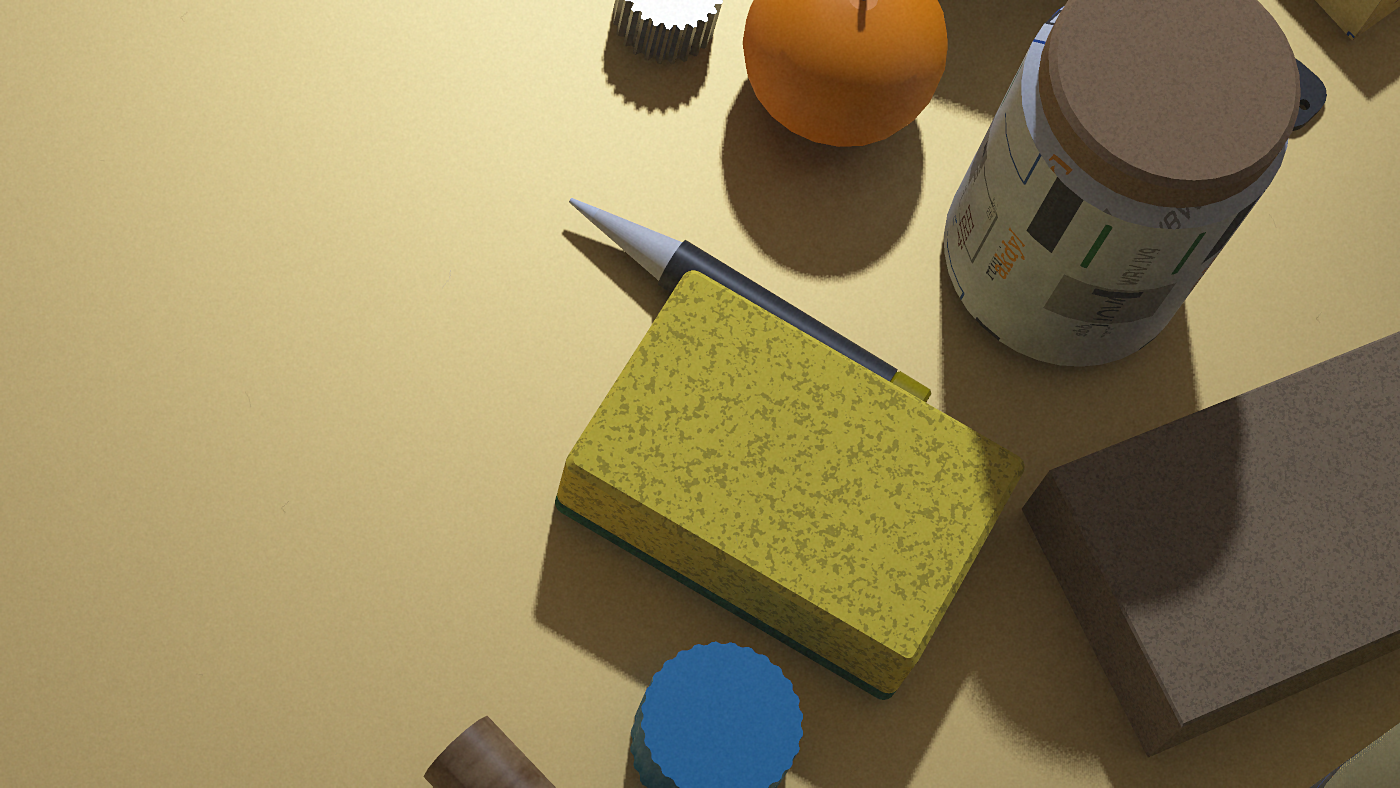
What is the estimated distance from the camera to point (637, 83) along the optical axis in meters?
0.886

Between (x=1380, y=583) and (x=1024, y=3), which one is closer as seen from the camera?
(x=1380, y=583)

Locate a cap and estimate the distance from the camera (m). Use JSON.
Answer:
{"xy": [716, 721], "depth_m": 0.784}

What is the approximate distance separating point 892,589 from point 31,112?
11.78 inches

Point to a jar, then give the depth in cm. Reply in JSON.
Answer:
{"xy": [1119, 171], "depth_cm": 75.8}

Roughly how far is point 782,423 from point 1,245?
0.784 feet

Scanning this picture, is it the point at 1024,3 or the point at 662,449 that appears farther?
the point at 1024,3

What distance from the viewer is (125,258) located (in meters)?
0.840

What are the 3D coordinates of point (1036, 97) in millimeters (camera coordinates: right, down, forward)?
(93, -82, 779)

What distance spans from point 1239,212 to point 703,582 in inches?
7.30

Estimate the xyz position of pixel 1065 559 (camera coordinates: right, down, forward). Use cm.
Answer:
(10.8, 4.9, 83.0)

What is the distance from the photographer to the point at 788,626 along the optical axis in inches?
31.84

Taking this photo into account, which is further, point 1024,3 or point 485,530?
point 1024,3

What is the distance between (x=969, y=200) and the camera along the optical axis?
0.841 meters

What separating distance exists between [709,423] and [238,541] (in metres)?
0.140

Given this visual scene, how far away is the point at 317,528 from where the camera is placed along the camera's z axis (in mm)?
816

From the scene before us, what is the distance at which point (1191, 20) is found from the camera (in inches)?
30.56

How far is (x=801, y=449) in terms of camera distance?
807mm

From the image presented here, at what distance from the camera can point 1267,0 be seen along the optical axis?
0.931m
